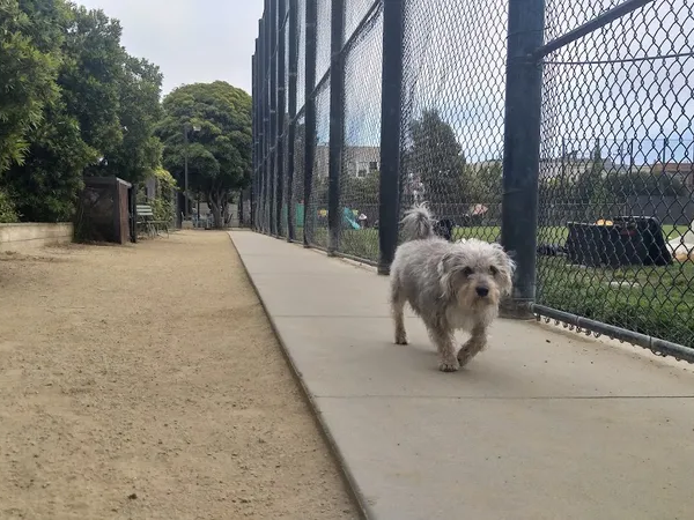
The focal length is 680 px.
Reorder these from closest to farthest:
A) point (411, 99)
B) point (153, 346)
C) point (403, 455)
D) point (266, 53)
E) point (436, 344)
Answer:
1. point (403, 455)
2. point (436, 344)
3. point (153, 346)
4. point (411, 99)
5. point (266, 53)

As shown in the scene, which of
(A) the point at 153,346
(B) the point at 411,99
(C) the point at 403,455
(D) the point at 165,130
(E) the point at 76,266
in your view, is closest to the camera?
(C) the point at 403,455

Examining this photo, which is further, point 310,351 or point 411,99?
point 411,99

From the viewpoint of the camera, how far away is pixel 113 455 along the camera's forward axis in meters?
2.38

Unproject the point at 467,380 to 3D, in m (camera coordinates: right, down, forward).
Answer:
(0.57, 0.57, 3.23)

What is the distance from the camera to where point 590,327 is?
12.9 ft

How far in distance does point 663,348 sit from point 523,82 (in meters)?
2.03

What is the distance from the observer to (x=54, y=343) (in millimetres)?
4141

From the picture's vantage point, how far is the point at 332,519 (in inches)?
76.7

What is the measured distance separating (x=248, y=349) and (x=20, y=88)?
3.63 meters

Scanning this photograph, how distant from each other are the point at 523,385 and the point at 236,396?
4.35 ft

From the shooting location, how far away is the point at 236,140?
4338cm

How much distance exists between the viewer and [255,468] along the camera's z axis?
2.31 meters

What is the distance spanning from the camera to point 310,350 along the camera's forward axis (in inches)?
150

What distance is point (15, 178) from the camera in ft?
40.2

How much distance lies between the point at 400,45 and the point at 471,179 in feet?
8.50

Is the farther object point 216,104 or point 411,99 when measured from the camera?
point 216,104

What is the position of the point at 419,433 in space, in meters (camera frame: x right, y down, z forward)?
(0.25, 0.62, 2.40)

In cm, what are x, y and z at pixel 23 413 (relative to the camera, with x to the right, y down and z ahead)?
(-136, 64, 278)

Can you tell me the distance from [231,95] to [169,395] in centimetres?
4567

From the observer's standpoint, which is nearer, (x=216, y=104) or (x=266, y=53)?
(x=266, y=53)

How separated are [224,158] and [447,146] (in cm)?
3749

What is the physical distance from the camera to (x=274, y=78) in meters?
21.1
